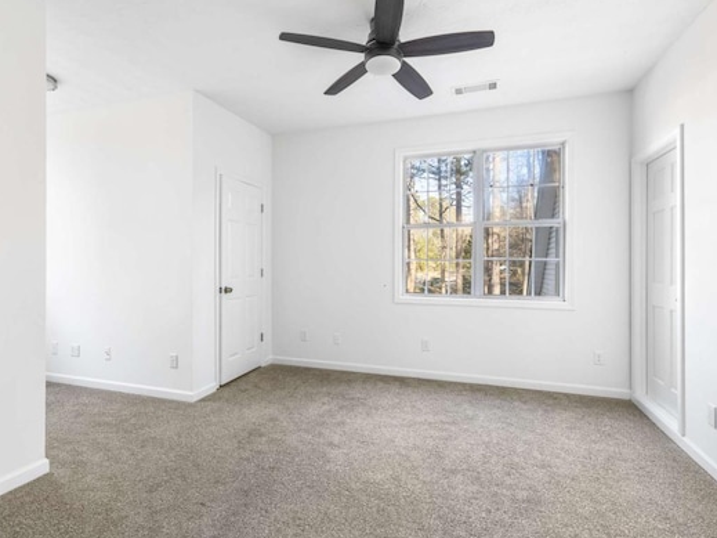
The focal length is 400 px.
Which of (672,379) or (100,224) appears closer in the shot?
(672,379)

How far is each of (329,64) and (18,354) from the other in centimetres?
272

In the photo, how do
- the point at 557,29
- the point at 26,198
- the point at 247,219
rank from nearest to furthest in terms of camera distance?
1. the point at 26,198
2. the point at 557,29
3. the point at 247,219

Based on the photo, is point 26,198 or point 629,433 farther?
point 629,433

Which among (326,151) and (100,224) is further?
(326,151)

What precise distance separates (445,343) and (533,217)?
5.01ft

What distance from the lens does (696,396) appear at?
2568 mm

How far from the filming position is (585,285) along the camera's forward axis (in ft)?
12.4

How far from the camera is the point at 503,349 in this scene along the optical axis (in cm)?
400

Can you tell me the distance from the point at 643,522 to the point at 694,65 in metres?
2.64

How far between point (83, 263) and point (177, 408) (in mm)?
1729

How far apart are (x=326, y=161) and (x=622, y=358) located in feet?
11.5

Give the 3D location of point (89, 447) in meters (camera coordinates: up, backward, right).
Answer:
(-1.16, -2.58, -1.77)

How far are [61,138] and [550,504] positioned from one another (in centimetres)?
492

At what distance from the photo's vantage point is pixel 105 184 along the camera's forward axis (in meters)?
3.69

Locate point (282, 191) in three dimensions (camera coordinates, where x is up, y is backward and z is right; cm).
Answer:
(92, -471, -90)

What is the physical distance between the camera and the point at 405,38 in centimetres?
269

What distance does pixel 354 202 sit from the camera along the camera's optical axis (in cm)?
446

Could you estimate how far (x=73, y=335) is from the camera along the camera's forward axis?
3826mm

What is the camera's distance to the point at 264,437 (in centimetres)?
279

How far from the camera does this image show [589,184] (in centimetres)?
374

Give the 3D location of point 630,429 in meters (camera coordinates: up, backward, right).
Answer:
(-1.17, -3.02, 1.98)

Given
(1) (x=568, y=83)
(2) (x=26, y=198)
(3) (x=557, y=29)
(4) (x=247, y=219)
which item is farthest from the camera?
(4) (x=247, y=219)
